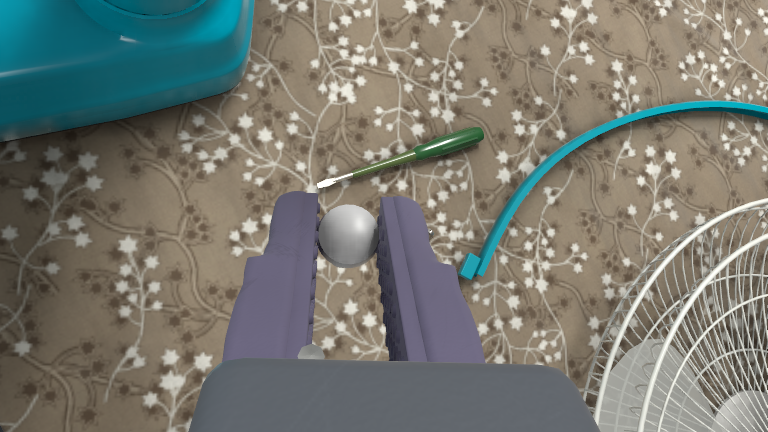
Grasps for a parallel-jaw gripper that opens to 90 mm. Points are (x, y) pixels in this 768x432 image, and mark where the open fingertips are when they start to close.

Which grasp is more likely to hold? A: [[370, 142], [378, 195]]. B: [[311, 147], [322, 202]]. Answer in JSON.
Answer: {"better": "A", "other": "off_balance"}

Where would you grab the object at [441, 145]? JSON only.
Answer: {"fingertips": [[395, 141], [408, 178]]}

